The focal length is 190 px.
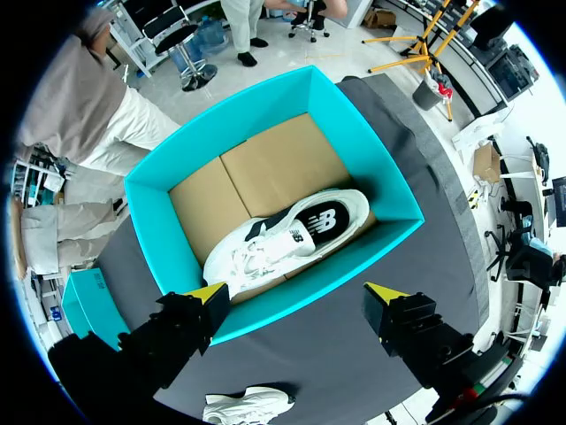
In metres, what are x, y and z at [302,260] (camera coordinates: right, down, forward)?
(0.007, 0.059, 0.251)

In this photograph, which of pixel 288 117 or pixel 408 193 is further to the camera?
pixel 288 117

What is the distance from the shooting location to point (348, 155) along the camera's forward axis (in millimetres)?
320

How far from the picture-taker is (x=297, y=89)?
0.892ft

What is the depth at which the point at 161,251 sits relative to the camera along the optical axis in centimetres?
23.5

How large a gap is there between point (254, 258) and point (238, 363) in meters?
0.304

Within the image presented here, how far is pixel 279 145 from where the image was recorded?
35.2cm

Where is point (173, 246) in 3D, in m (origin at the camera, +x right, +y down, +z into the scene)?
(-0.221, 0.051, 0.277)

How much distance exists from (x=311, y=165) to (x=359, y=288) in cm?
26.5

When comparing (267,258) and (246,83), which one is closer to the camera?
(267,258)

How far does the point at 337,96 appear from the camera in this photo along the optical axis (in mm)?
232

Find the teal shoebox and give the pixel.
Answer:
[354, 258]

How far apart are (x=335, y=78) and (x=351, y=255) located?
1.582 m

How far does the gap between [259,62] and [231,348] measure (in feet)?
6.362

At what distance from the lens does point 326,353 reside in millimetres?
333

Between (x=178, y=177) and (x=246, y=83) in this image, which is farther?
(x=246, y=83)

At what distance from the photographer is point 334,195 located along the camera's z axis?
257 mm

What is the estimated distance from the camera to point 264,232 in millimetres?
260
